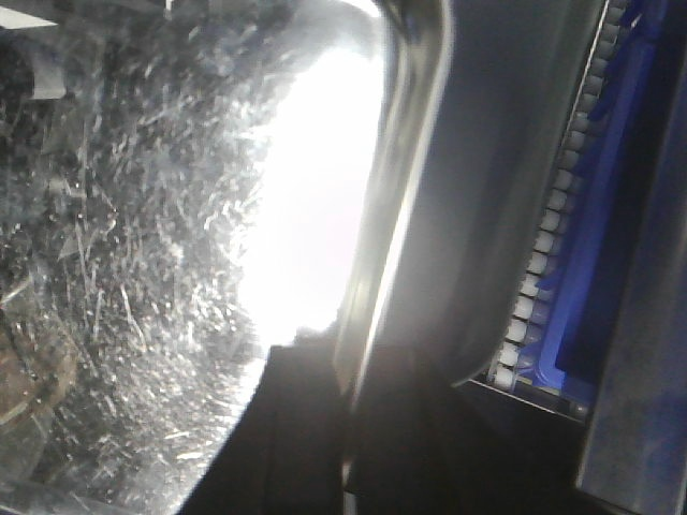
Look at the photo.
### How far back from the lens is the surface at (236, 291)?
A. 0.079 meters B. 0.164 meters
B. 0.164 meters

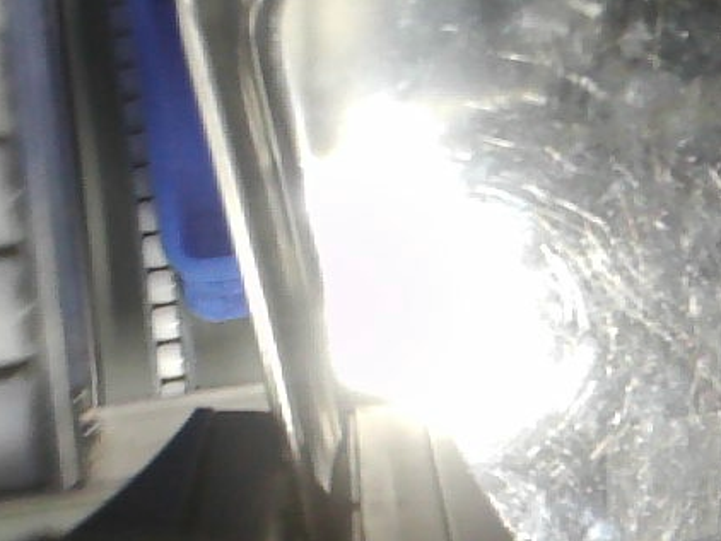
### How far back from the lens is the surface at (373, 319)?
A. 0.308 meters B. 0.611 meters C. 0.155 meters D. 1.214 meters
C. 0.155 meters

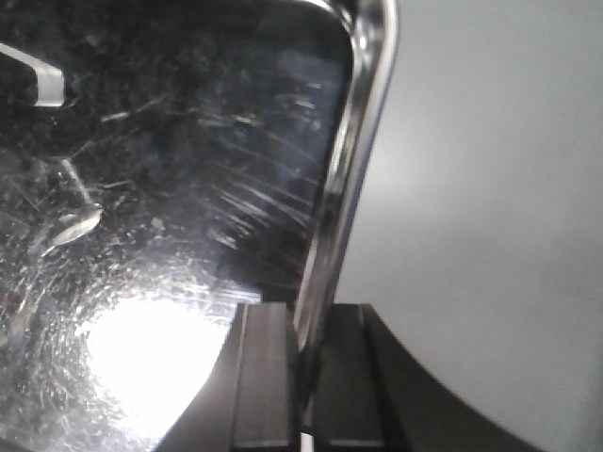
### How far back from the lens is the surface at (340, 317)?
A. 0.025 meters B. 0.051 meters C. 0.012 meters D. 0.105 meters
D. 0.105 meters

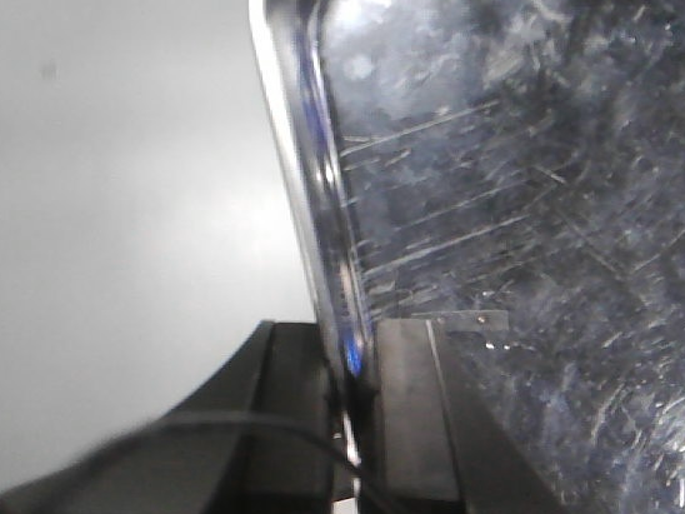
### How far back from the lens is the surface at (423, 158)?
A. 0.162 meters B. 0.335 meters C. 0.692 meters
A. 0.162 meters

